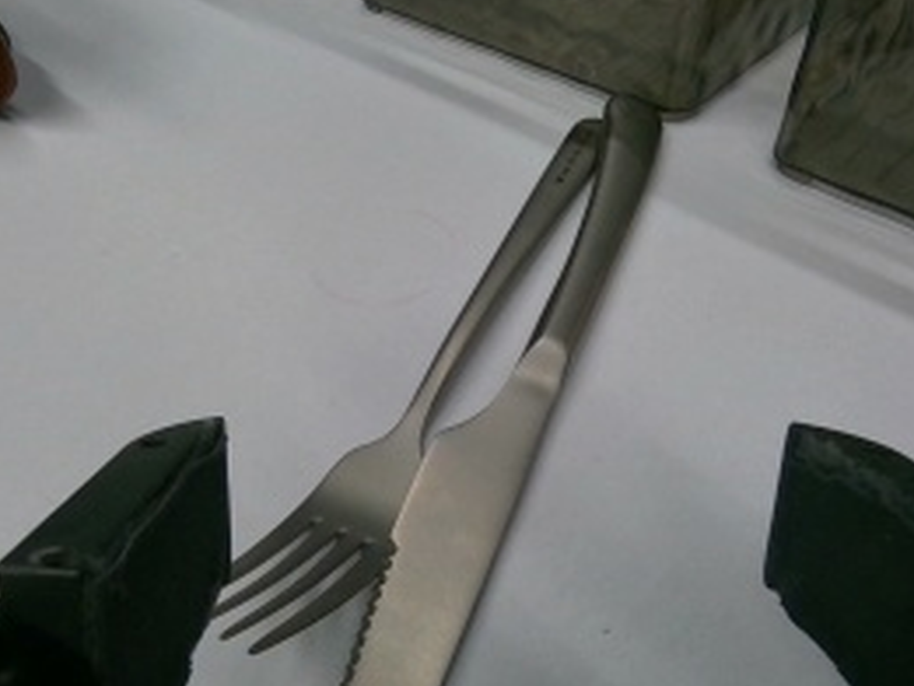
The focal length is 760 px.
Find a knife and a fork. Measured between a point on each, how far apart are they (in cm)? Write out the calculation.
Knife: pixel (481, 449), depth ~ 16.3 cm
Fork: pixel (334, 537), depth ~ 15.3 cm
Offset across the image ~ 3.5 cm
Depth offset = 16.3 - 15.3 = 1.0 cm
Distance = sqrt(offset across the image**2 + depth offset**2) = sqrt(3.5**2 + 1.0**2) = 3.6 cm
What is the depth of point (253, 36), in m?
0.291
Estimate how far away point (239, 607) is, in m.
0.146
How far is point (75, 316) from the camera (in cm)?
20.3
